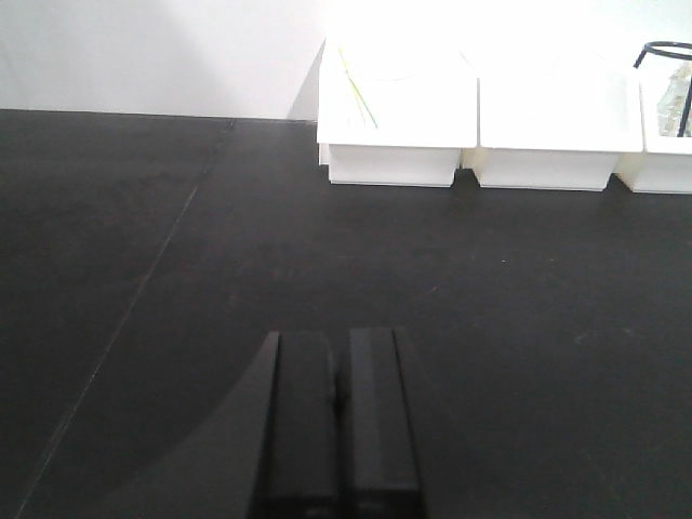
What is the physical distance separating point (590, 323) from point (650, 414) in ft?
0.26

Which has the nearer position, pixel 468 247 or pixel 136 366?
pixel 136 366

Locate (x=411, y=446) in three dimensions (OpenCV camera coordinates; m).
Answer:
(0.011, 0.030, 0.078)

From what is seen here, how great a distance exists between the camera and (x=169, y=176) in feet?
1.87

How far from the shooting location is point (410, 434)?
8.0 cm

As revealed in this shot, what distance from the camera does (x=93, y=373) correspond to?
32.4 centimetres

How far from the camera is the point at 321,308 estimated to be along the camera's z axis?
1.255 ft

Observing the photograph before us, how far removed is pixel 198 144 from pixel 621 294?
47.8cm

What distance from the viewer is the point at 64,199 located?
1.697 ft

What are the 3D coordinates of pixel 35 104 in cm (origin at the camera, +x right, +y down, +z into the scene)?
(-41.7, -18.4, 74.6)

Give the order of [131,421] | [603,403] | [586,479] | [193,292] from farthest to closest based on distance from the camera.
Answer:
[193,292]
[603,403]
[131,421]
[586,479]

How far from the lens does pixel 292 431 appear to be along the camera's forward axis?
0.08m

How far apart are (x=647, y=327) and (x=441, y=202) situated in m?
0.21

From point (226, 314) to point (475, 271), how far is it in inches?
7.77

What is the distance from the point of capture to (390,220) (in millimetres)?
497

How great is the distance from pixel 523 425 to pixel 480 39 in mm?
532

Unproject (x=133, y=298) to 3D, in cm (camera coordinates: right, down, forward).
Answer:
(-14.6, 4.5, 38.7)

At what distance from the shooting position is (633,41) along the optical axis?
68.7cm

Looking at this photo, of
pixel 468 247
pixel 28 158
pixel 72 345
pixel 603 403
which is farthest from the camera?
pixel 28 158

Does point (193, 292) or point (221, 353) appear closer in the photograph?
point (221, 353)

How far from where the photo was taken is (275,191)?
54.2 cm

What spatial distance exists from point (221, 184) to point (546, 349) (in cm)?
35.1

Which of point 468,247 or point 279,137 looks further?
point 279,137
